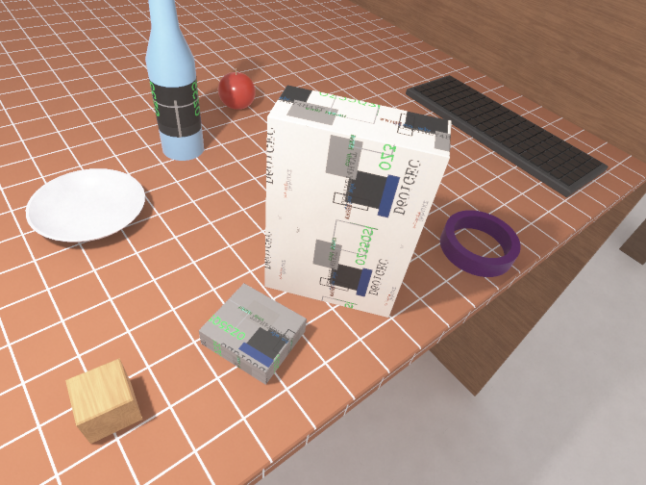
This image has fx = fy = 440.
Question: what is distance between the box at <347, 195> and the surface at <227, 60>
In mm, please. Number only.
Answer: 626

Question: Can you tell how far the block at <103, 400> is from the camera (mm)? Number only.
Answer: 359

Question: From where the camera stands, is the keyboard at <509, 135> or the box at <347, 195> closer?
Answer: box

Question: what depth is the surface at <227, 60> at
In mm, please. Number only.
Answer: 877

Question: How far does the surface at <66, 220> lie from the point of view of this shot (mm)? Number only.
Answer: 538

